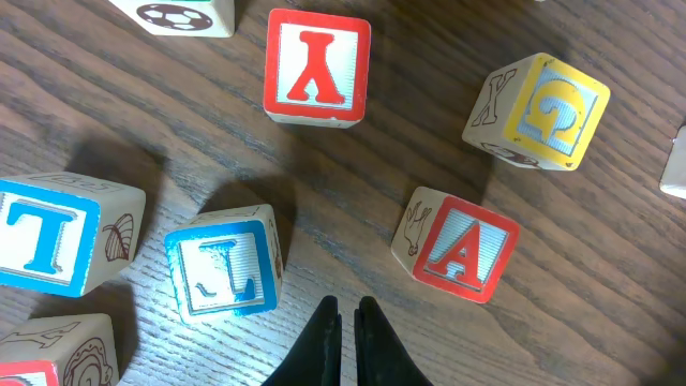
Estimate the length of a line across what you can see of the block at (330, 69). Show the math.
Actual size ≈ 2.9 cm
Edge pixels: (266, 65), (366, 72)
Size in the image = √((366 − 266)² + (72 − 65)²) = 100 px
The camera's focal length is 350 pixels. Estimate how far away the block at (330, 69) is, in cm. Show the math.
Depth = focal length × actual size ÷ size in the image = 350 × 2.9 ÷ 100 = 10.2 cm
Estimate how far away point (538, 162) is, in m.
0.121
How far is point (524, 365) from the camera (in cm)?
15.6
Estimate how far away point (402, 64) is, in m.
0.135
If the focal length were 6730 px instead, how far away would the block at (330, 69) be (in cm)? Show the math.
Depth = focal length × actual size ÷ size in the image = 6730 × 2.9 ÷ 100 = 195.2 cm
